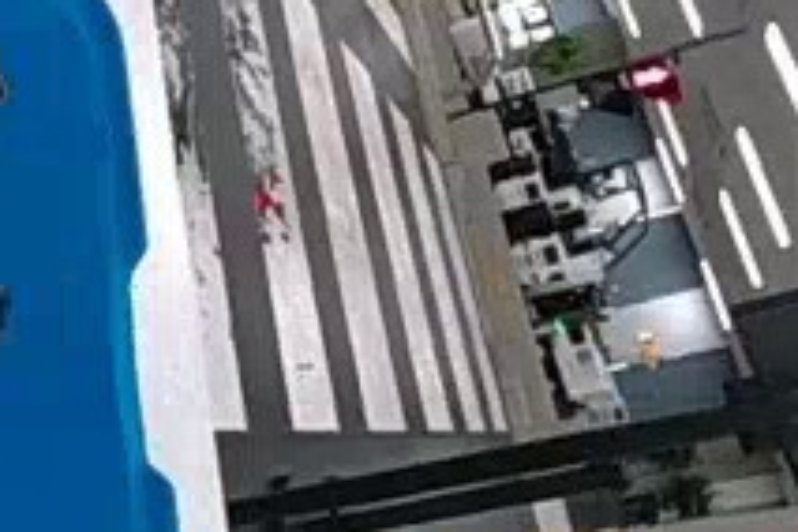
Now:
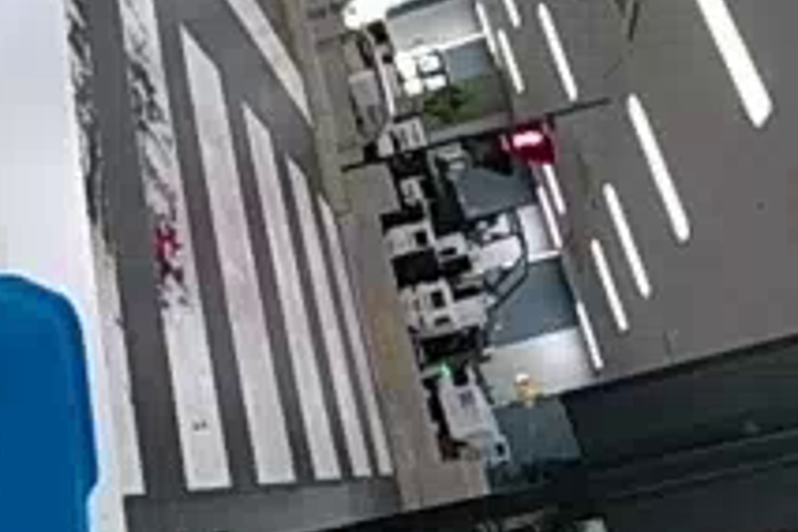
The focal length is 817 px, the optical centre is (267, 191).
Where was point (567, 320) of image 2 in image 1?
[690, 280]
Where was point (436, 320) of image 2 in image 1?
[549, 276]
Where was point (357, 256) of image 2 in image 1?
[465, 209]
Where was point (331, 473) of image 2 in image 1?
[443, 426]
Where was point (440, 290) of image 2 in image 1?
[553, 245]
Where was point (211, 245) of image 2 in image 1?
[313, 185]
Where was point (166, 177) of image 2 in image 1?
[263, 108]
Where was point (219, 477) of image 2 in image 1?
[326, 420]
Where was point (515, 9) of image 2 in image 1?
out of view
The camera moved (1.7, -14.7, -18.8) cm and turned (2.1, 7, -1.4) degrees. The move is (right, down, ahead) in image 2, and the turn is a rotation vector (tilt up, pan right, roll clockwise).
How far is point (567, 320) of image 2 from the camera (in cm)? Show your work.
Match in image 1: (690, 280)
Lens distortion: small
Without the rotation = (690, 280) rotated by (-2.1, -7, 1.4) degrees = (570, 314)
Disparity in y = 314 − 320 = -6 px, too small to triangulate
Estimated depth ≈ 910.3 cm
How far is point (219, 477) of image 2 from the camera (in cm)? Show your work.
Match in image 1: (326, 420)
Lens distortion: small
Without the rotation = (326, 420) rotated by (-2.1, -7, 1.4) degrees = (220, 453)
Disparity in y = 453 − 477 = -24 px
Pixels from centre = 453 − 191 = 262 px
Depth = (focal length × move down − pixels from centre × move ahead) ÷ disparity = (817 × (-14.7) − 262 × (-18.8)) ÷ (-24) = (-12009.9 − (-4925.6)) ÷ (-24) = -7084.3 ÷ (-24) = 295.2 cm
